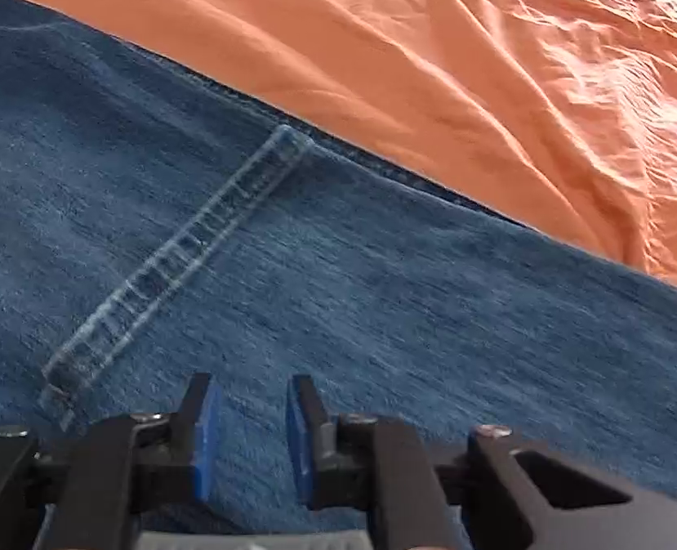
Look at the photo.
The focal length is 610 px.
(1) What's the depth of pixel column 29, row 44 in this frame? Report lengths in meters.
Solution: 0.309 meters
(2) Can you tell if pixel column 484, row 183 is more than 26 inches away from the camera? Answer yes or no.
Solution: no
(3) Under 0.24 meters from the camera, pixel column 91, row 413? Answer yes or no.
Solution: yes
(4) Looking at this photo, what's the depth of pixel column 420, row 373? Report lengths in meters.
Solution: 0.241 meters
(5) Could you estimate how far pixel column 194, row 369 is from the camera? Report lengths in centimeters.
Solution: 22.0 centimeters
